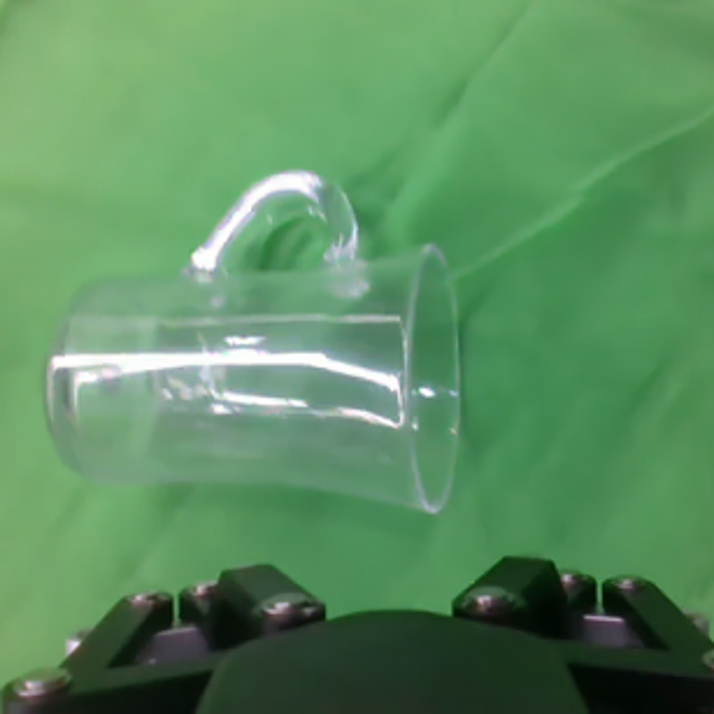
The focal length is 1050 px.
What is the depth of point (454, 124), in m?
0.405
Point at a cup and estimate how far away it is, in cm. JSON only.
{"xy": [243, 375], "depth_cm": 33.8}
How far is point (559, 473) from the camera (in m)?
0.396
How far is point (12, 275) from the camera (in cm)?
42.9
